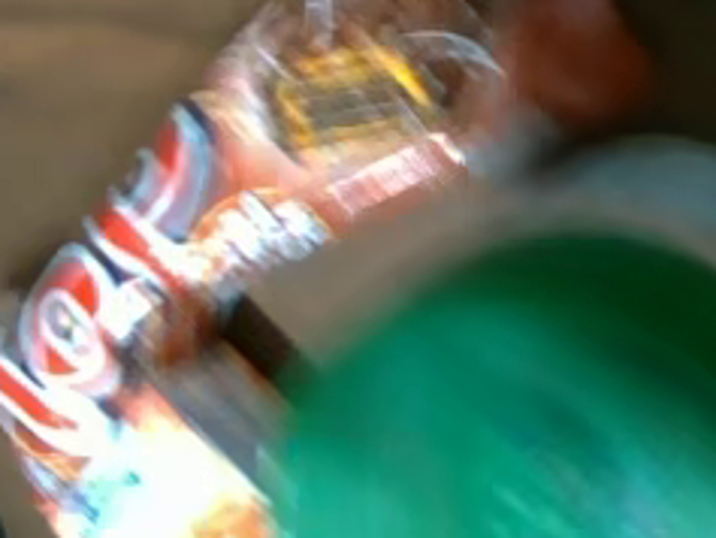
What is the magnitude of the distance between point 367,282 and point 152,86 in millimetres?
64

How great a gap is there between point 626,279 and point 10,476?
220mm

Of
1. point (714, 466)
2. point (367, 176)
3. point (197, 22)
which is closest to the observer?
point (714, 466)

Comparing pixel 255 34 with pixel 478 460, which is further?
pixel 255 34

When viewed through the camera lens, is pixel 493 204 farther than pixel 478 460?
Yes

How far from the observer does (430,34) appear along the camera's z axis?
6.54 inches

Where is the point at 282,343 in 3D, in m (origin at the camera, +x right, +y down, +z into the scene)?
(-0.016, 0.016, 0.220)

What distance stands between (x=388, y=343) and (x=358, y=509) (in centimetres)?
1.9

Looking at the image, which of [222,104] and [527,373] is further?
[222,104]

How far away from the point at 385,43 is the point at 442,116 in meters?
0.017

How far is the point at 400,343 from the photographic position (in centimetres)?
10.7

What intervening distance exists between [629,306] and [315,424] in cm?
3.9

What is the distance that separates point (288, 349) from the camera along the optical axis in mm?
220

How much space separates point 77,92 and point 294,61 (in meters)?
0.073

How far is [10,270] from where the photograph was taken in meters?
0.255

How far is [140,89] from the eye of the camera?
220 mm

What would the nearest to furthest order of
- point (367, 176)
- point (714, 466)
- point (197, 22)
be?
point (714, 466)
point (367, 176)
point (197, 22)

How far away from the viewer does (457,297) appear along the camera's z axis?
10.5 centimetres

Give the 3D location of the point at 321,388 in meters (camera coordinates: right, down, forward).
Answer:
(-0.004, 0.013, 0.114)

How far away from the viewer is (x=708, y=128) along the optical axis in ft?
0.529

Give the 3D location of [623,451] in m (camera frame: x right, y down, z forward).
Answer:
(0.026, 0.018, 0.095)

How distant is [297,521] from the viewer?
0.386 ft

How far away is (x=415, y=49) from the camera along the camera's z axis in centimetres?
16.7
